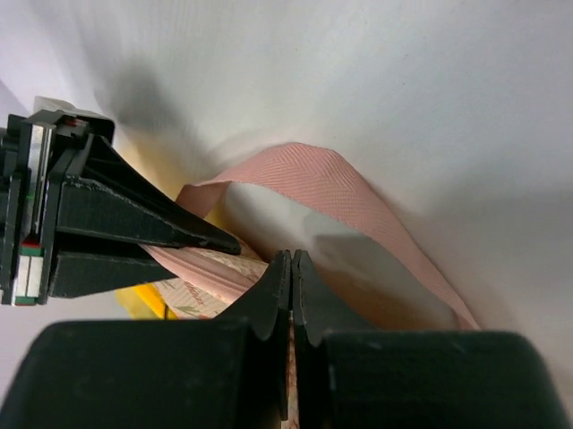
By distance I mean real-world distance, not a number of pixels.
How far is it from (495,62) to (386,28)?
0.024 meters

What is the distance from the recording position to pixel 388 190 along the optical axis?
0.344 ft

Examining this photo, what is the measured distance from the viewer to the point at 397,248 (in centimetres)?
10.9

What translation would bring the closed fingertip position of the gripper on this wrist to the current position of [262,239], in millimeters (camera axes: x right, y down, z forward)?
(-17, -6, 48)

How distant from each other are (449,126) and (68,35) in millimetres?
234

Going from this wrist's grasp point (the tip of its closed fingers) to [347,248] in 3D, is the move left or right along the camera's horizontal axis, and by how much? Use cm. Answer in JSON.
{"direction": "right", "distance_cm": 2.2}

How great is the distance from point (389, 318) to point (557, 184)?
0.097 meters

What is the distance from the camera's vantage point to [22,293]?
146 mm

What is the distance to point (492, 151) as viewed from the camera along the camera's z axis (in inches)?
2.97

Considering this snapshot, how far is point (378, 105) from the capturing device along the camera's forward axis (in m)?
0.089

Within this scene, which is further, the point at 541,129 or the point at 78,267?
the point at 78,267

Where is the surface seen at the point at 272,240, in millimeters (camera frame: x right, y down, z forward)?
(-10, 14, 189)

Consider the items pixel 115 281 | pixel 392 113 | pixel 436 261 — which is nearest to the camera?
pixel 392 113

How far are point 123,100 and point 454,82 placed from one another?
0.204 metres

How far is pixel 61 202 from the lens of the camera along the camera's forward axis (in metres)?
0.140

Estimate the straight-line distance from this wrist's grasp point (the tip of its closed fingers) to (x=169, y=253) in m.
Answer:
0.058

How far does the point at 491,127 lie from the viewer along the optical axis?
0.238 ft

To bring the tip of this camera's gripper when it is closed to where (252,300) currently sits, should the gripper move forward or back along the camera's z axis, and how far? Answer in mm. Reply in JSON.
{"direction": "back", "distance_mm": 58}

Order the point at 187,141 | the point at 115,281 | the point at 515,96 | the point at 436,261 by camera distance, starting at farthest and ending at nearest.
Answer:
the point at 187,141, the point at 115,281, the point at 436,261, the point at 515,96

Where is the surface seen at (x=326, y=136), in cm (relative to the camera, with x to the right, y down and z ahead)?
(1.1, -2.5, 10.9)

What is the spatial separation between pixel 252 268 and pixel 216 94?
7.7cm

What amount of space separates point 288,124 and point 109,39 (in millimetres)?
121

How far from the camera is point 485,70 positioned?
6.7 centimetres

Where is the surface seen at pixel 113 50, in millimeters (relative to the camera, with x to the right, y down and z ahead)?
(-93, -86, 180)

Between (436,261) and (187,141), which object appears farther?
(187,141)

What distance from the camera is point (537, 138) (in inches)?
2.67
